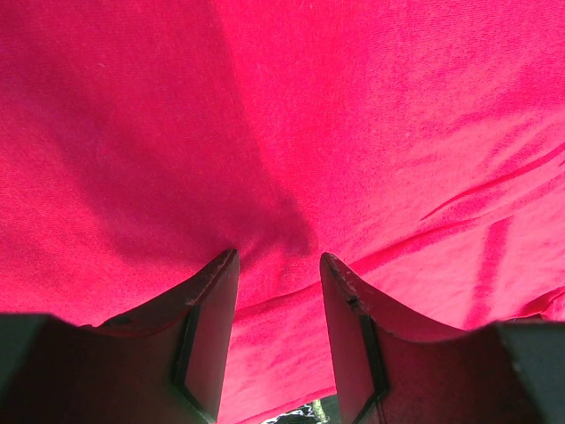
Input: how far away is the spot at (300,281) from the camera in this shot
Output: 180 millimeters
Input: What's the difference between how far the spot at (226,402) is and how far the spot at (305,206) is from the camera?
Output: 81 millimeters
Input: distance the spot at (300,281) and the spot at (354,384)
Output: 95 millimeters
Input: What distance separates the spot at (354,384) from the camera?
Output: 85 millimeters
